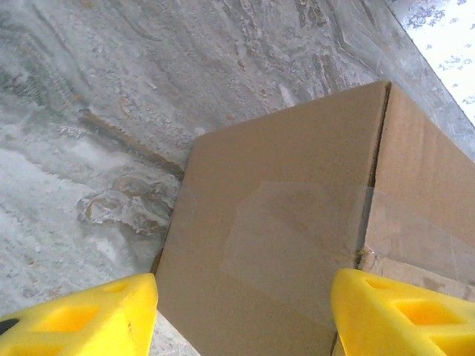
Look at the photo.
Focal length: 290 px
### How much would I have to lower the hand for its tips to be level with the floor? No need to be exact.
about 14cm

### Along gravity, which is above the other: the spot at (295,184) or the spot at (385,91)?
the spot at (385,91)

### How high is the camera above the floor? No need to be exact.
about 22cm

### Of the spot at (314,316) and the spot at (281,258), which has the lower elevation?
the spot at (281,258)

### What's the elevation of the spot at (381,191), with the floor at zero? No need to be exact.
about 17cm

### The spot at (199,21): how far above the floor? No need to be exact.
about 0cm

